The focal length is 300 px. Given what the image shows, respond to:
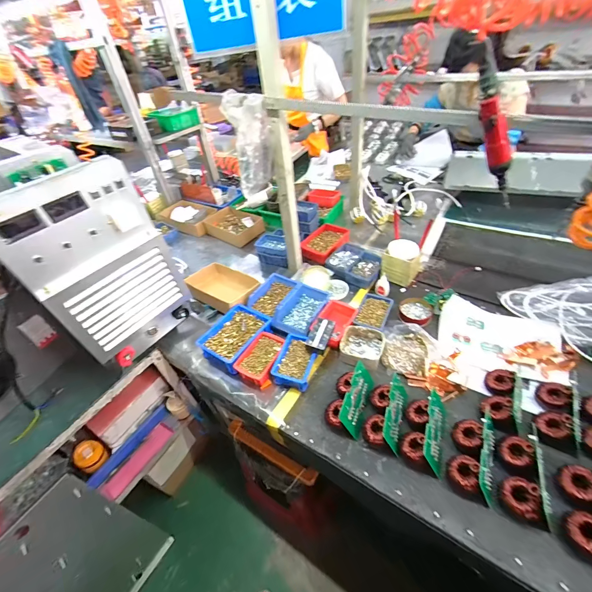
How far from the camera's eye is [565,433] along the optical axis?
0.62m

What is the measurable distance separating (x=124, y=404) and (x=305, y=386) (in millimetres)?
701

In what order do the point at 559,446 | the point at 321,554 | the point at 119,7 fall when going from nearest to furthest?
the point at 559,446 → the point at 321,554 → the point at 119,7

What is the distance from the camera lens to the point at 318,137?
1877mm

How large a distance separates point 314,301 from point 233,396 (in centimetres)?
39.9

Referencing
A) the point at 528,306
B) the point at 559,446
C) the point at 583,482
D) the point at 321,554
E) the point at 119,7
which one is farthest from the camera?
the point at 119,7

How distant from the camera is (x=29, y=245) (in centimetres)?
59.9

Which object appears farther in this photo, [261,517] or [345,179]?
[345,179]

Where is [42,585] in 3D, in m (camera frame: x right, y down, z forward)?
(-0.724, 0.826, 0.847)

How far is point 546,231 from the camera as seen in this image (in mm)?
1158

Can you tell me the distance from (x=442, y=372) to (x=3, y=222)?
3.389 feet

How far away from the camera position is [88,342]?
29.42 inches

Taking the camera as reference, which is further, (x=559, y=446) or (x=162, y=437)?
(x=162, y=437)

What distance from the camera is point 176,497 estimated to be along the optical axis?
1239mm

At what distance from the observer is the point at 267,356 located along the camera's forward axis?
0.87 metres

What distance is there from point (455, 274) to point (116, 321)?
110.1 cm

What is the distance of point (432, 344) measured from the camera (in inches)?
32.61

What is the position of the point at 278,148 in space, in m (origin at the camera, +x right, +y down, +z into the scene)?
(-0.051, -0.425, 0.853)

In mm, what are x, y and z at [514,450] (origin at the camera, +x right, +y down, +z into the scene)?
(451, 319, 613)

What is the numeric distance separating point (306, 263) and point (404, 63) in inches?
30.60

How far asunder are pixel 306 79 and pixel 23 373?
1.87 meters

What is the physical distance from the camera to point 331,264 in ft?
3.71
